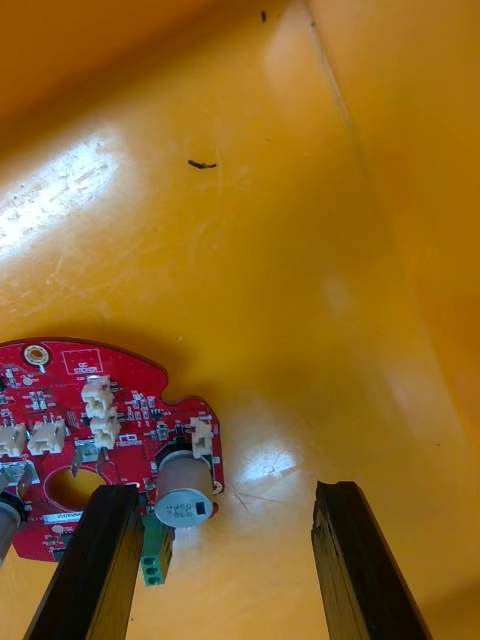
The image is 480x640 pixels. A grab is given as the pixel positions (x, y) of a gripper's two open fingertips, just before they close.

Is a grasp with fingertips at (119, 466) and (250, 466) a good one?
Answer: Yes

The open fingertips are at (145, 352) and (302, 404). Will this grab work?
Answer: No

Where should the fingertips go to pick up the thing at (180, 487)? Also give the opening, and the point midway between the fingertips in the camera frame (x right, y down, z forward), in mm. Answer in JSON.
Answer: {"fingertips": [[118, 467], [249, 458]], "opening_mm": 39, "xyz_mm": [-13, 45, 116]}

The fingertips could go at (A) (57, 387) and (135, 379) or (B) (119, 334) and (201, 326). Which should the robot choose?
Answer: A

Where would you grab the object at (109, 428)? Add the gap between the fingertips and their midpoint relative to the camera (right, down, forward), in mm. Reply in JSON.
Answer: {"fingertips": [[74, 361], [111, 452]], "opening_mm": 32, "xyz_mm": [-37, 27, 108]}

